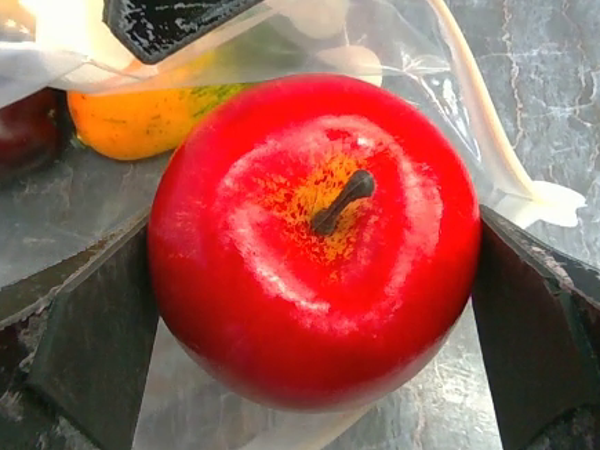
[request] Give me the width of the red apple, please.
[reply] roughly 72mm
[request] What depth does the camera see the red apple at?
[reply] roughly 107mm
